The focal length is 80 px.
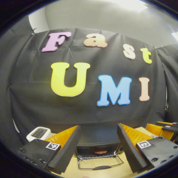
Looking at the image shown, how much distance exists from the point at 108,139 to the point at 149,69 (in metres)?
1.00

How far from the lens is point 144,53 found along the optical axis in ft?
2.50

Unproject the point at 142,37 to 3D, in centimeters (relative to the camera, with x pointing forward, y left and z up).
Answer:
(66.4, -70.6, 82.1)

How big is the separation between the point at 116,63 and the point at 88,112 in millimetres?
601

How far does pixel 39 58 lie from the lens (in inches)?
25.13

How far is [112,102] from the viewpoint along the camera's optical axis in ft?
2.33

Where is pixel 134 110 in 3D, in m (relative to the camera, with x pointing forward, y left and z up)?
(0.731, -0.491, -0.270)

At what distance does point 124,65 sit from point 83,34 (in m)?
0.61

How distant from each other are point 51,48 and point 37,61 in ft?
0.66

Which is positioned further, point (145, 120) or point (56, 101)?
point (145, 120)

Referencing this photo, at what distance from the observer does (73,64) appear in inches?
26.85

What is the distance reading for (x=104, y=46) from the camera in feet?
2.35

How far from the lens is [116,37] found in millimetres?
729

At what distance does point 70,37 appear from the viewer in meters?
0.68

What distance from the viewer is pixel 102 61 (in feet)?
2.33

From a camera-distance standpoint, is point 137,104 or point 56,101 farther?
point 137,104

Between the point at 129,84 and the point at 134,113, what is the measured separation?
372 millimetres

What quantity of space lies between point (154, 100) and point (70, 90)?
3.234 ft

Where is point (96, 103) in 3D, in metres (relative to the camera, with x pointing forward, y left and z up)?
(0.690, -0.061, -0.146)

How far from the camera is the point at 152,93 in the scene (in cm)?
76.5

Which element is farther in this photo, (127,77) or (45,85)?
(127,77)
